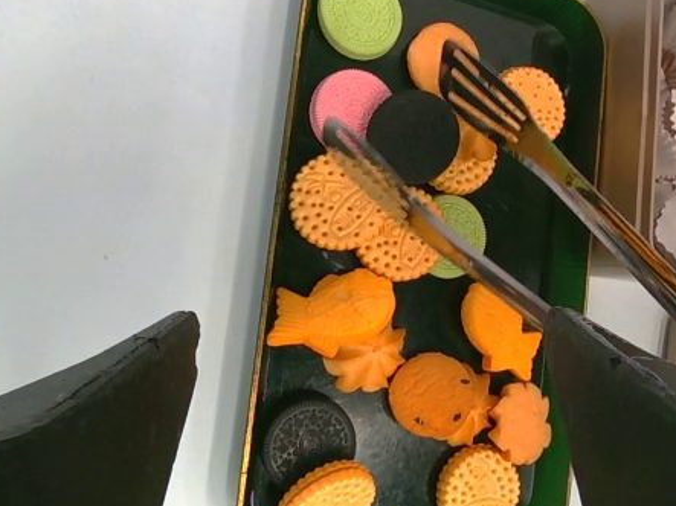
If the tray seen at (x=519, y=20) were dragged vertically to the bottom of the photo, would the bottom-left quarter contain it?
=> no
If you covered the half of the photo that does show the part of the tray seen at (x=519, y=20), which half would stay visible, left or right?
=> left
